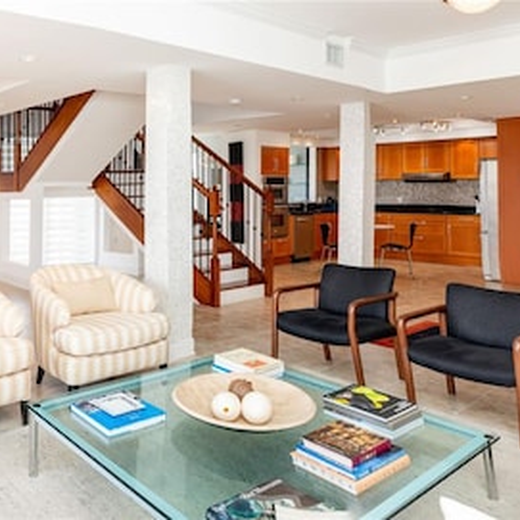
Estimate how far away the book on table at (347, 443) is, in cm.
222.3
